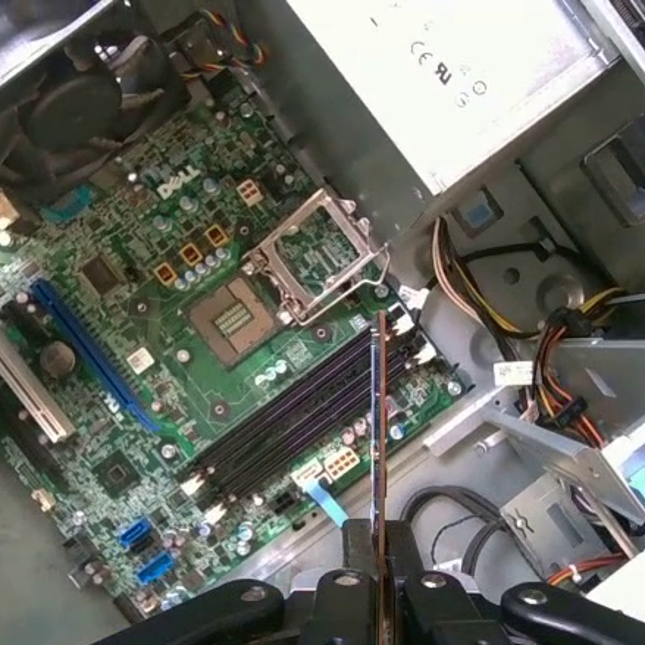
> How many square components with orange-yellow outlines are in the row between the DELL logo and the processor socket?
Three
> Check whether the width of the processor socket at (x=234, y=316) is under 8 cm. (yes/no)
yes
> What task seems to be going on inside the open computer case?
Installing or removing a memory module
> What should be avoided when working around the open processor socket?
Touching its contact area
